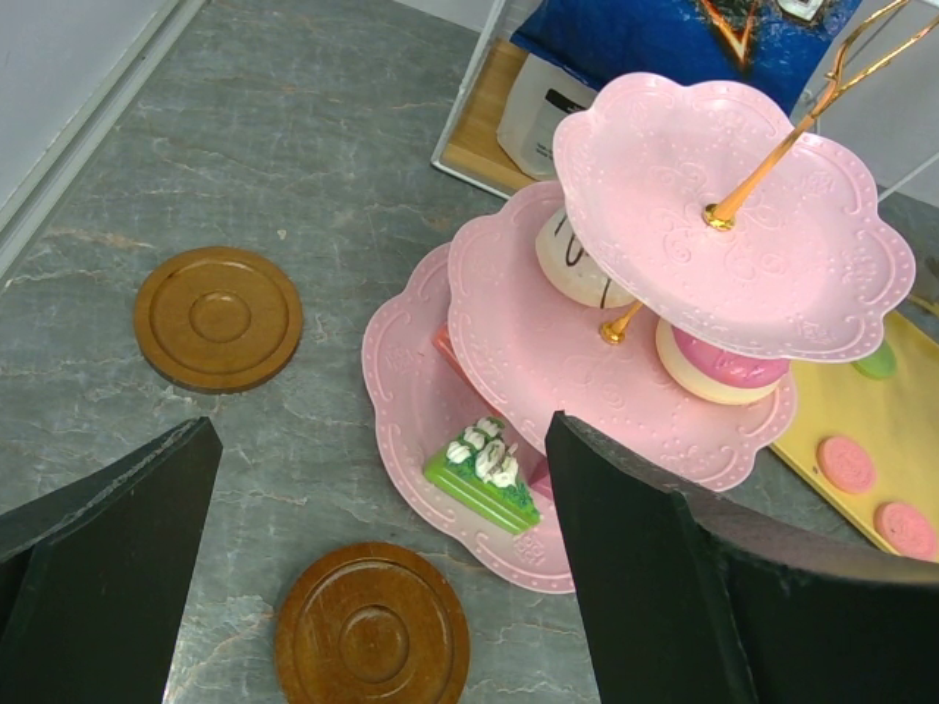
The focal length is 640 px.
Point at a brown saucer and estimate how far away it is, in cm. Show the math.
Location: (371, 631)
Endpoints: (279, 623), (465, 623)
Size in the image = 465 - 279 = 186 px
Real size: about 10.5 cm
Depth = focal length * real size / size in the image = 640 * 10.5 / 186 = 36.1 cm
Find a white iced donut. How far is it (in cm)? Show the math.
Location: (574, 275)
Endpoints: (543, 228), (606, 307)
Size in the image = sqrt((606 - 543)^2 + (307 - 228)^2) = 101 px
Real size: about 5.9 cm
Depth = focal length * real size / size in the image = 640 * 5.9 / 101 = 37.4 cm
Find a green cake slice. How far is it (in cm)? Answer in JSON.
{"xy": [501, 505], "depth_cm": 38.1}
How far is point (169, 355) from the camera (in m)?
0.402
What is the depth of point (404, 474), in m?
0.390
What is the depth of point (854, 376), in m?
0.527
